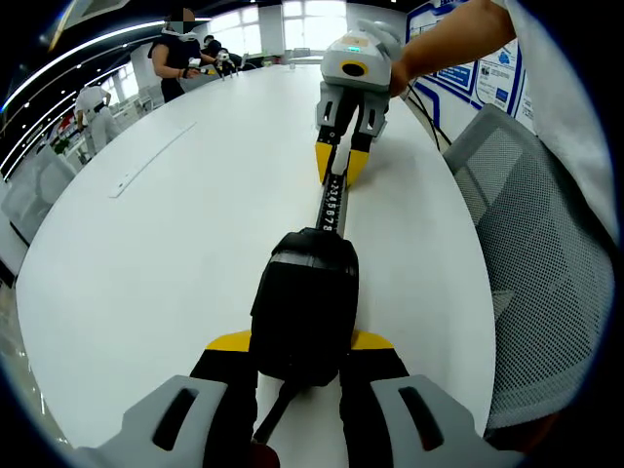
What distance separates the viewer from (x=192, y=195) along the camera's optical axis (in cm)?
24.5

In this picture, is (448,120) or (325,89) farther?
(448,120)

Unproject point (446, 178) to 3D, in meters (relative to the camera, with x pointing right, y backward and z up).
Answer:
(0.220, -0.266, 0.092)

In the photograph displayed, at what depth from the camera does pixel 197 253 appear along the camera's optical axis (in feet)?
0.619

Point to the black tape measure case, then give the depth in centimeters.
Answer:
(303, 292), 7.5 centimeters

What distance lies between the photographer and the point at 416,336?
149 millimetres

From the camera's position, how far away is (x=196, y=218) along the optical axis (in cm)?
21.8

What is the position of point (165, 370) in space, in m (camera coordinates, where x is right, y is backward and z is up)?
(-0.121, -0.115, -0.113)

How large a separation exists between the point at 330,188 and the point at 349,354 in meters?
0.188

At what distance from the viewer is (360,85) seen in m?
0.180

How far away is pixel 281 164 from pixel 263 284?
23.8cm

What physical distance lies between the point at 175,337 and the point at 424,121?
3.251 meters

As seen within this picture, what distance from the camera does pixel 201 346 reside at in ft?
0.438

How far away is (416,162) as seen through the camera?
0.291m

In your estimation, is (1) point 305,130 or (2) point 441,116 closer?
(1) point 305,130

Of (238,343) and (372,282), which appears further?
(372,282)

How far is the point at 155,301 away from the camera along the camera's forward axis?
15.3 centimetres

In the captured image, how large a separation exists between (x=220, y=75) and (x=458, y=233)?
1.607m
